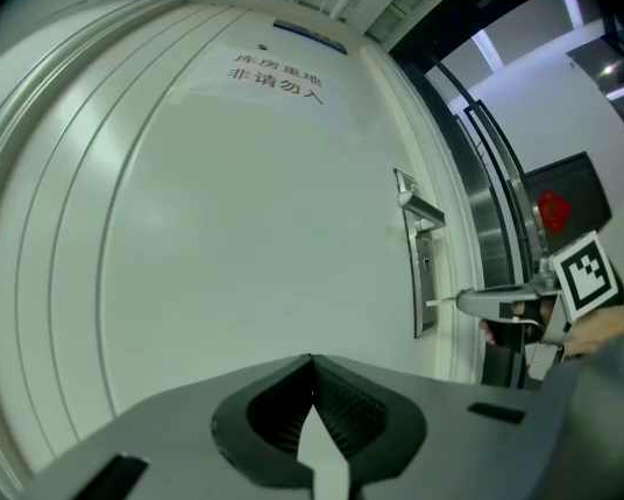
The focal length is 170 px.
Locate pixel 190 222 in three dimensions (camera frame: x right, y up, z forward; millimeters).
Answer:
(-128, 31, 164)

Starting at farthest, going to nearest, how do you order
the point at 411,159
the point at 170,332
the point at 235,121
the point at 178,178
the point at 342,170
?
the point at 411,159
the point at 342,170
the point at 235,121
the point at 178,178
the point at 170,332

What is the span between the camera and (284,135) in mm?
241

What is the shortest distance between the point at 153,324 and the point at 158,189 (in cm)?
14.3

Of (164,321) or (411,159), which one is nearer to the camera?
(164,321)

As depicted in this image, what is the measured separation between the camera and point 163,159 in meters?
0.163

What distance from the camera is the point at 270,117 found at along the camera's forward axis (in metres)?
0.241

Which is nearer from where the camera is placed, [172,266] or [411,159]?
[172,266]

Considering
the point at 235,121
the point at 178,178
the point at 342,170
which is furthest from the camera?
the point at 342,170

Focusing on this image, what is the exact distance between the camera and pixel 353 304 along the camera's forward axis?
0.730 ft

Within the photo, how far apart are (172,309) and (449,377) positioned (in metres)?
0.487

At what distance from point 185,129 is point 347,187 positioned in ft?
0.804

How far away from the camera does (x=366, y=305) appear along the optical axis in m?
0.231

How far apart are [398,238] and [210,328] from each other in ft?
1.014

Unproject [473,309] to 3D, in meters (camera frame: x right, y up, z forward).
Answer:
(0.207, -0.072, 0.170)

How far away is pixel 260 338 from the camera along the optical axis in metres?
0.166

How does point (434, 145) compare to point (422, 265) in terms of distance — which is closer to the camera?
point (422, 265)

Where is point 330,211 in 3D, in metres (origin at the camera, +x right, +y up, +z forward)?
(0.025, 0.054, 0.241)

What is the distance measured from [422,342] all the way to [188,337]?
36.1 centimetres

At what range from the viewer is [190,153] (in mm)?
178

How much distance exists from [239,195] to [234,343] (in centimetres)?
16.2

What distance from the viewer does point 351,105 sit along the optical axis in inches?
13.64

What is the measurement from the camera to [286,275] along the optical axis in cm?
19.5
